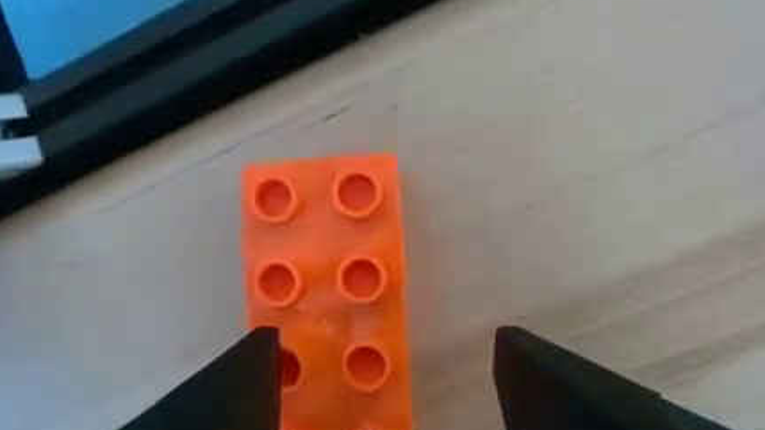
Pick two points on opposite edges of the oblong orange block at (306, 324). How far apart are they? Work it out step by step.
Actual size ≈ 3.0 cm
Endpoints: (249, 327), (406, 319)
Size in the image = √((406 - 249)² + (327 - 319)²) = 157 px
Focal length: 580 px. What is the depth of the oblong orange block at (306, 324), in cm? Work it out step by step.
Distance from the camera = focal length × actual size / size in the image = 580 × 3.0 / 157 = 11.1 cm
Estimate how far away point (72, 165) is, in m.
0.14
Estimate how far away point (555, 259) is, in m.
0.12
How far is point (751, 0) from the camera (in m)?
0.12
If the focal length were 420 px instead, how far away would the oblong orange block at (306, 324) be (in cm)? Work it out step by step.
Distance from the camera = focal length × actual size / size in the image = 420 × 3.0 / 157 = 8.0 cm
